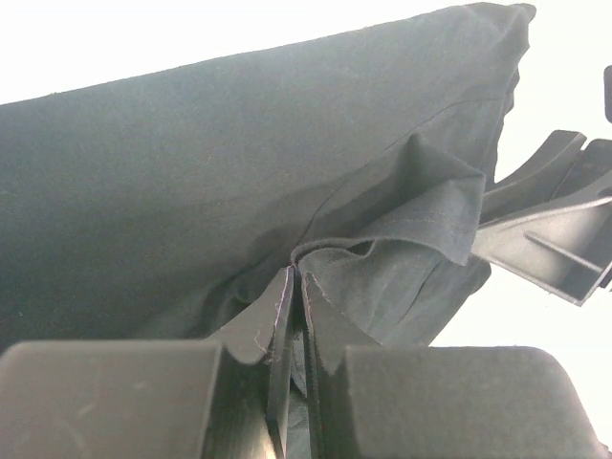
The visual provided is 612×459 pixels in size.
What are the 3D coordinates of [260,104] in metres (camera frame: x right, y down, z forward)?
(-0.014, -0.046, 0.136)

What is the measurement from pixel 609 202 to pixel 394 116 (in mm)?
138

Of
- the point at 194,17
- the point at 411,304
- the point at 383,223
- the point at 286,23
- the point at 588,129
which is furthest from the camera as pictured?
the point at 588,129

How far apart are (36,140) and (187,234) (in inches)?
1.98

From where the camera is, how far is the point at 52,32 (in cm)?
10.0

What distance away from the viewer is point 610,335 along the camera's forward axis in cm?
57.6

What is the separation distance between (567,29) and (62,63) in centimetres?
42.0

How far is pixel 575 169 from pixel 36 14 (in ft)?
0.979

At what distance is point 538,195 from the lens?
0.251 meters

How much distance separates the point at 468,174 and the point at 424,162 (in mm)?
28

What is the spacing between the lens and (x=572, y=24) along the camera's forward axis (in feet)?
1.139

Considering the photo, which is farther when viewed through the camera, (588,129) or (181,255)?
(588,129)

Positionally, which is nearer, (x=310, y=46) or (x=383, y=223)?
(x=310, y=46)

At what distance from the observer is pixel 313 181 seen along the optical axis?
0.159 m

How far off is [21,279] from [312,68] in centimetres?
12.3

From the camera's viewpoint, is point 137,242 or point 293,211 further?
point 293,211

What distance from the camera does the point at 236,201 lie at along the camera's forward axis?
0.447ft

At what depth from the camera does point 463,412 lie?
30mm

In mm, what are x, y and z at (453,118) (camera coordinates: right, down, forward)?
(87, -64, 208)

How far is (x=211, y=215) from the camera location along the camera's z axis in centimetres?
13.2

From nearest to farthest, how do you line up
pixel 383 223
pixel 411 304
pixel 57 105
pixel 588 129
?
pixel 57 105
pixel 383 223
pixel 411 304
pixel 588 129

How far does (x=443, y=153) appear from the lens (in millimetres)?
199

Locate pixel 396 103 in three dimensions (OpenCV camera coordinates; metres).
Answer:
(0.047, -0.062, 0.179)
